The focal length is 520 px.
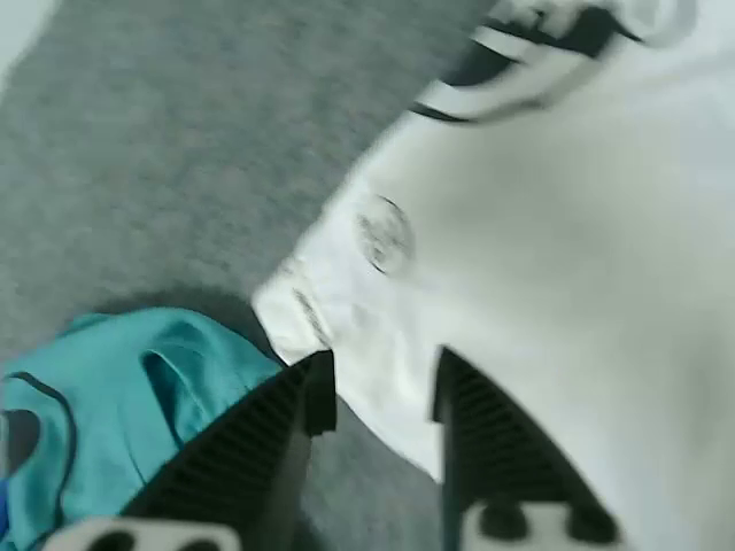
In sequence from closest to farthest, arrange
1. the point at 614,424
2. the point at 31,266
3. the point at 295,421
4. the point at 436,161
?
the point at 295,421 < the point at 614,424 < the point at 436,161 < the point at 31,266

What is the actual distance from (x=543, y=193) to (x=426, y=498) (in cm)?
14.3

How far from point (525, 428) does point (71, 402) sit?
0.817 feet

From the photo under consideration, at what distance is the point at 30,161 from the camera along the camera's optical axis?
0.364 m

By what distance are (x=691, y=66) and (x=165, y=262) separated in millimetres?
276

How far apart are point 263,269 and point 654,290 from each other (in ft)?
0.602

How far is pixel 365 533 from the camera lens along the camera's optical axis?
242 mm

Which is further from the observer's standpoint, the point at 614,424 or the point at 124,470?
the point at 124,470

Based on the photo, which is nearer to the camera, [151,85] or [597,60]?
[597,60]

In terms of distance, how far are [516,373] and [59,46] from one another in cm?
36.8

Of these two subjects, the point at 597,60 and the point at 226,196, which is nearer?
the point at 597,60

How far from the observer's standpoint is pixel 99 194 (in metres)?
0.333

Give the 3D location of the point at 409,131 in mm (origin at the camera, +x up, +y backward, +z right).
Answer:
(68, -243, 20)

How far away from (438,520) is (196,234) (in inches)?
7.75

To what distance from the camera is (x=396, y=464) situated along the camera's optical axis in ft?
0.786

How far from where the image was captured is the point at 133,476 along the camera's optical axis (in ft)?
0.785

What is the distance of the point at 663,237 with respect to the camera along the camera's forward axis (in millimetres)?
202

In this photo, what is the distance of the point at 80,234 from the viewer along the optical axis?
0.337m

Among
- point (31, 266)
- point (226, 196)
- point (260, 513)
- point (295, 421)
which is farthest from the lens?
point (31, 266)

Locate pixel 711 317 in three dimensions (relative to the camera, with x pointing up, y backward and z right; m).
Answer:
(-0.015, -0.192, 0.127)

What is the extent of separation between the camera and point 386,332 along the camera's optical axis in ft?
0.774

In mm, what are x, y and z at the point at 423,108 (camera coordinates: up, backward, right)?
(79, -244, 27)

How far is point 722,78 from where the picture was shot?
0.199 m
